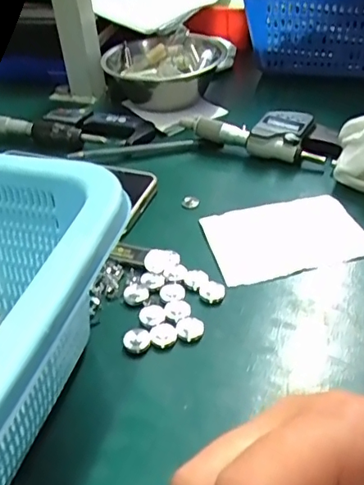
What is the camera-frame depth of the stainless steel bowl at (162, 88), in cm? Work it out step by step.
Opposite edges: (100, 64), (236, 50)
True span across the line of sight ≈ 14.7 cm
Span in pixels = √((236 − 100)² + (64 − 50)²) = 137 px
Focal length ≈ 510 px
Depth = focal length × true span ÷ span in pixels = 510 × 14.7 ÷ 137 = 54.7 cm
